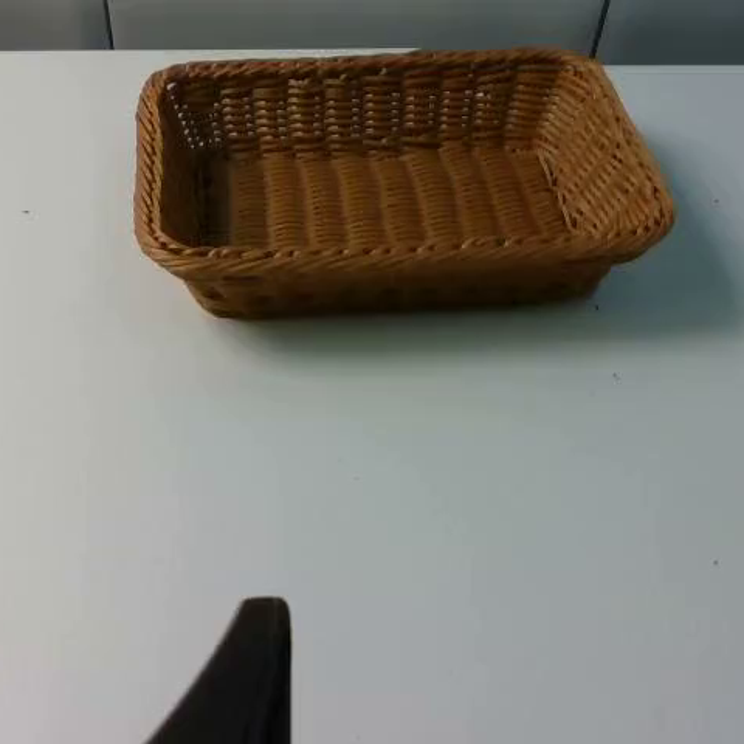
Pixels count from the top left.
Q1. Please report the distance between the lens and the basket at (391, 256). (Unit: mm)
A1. 495

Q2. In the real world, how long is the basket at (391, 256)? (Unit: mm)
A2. 297

